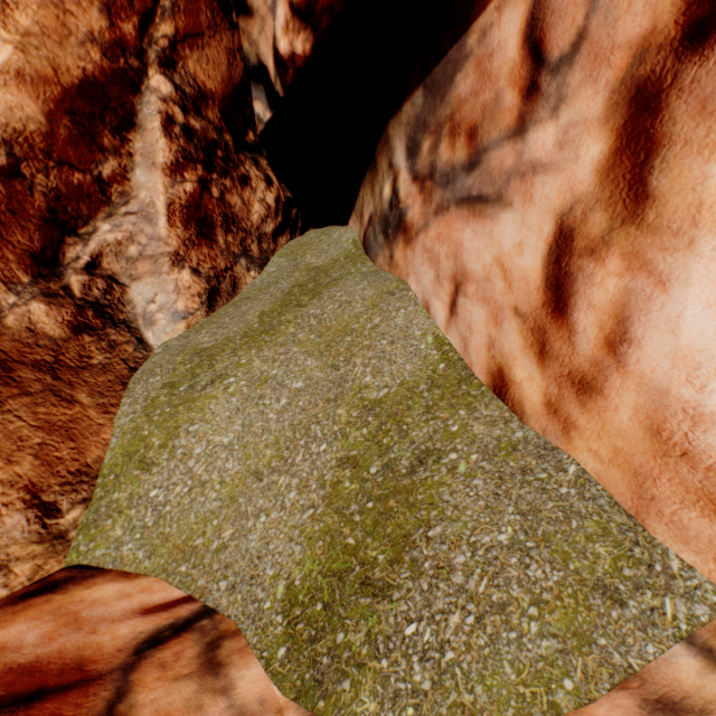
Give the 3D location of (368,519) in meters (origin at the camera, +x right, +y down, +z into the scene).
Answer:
(0.10, 1.50, 3.31)

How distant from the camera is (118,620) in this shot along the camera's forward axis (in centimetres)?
311

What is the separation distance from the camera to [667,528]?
2.39 metres

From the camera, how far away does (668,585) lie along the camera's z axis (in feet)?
7.41

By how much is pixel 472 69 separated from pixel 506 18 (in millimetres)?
521

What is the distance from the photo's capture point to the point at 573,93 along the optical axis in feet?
8.67

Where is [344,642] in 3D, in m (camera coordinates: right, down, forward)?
(-0.10, 2.05, 2.58)

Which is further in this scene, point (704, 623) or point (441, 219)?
point (441, 219)

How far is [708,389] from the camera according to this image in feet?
6.89

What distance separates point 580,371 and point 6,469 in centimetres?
554

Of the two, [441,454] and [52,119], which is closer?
[441,454]

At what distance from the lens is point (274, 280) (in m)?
7.66

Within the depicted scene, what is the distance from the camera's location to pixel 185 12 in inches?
197

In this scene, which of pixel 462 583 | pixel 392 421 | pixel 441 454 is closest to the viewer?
pixel 462 583

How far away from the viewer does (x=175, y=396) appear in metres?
4.98

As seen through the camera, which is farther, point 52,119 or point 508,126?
point 52,119

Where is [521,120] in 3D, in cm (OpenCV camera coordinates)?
(143, -208, 313)

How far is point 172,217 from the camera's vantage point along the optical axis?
19.3 feet

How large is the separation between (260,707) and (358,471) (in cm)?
191

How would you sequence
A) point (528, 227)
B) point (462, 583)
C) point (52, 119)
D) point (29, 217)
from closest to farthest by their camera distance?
point (462, 583) < point (528, 227) < point (52, 119) < point (29, 217)

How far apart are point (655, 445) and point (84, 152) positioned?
6969 millimetres

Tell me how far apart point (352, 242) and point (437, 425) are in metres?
5.38

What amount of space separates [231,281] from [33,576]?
17.4ft
